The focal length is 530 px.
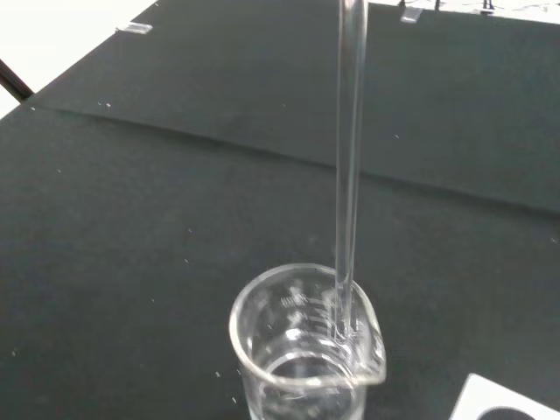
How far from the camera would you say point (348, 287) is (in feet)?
0.874

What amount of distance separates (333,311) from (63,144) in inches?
13.79

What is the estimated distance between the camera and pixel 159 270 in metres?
0.398

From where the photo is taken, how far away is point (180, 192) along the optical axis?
45.7 centimetres

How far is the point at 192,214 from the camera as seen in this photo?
1.436 ft

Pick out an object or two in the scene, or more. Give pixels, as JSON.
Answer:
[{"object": "beaker", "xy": [306, 346]}, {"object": "glass rod", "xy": [350, 166]}]

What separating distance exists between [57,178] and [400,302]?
0.316 meters

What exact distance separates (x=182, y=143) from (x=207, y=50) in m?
0.178

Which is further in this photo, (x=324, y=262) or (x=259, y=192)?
(x=259, y=192)

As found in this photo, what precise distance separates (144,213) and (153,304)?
9.5 centimetres

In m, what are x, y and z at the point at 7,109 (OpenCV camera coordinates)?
(-0.294, -0.108, 0.577)

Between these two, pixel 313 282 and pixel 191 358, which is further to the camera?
pixel 191 358

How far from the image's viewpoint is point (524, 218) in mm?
417

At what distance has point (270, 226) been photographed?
42.4cm

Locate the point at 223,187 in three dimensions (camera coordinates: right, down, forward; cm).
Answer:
(-5.1, -2.0, 46.0)

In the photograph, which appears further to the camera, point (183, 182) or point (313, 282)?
point (183, 182)

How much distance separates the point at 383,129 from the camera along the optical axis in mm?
506

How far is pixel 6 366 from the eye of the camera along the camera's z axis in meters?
0.349
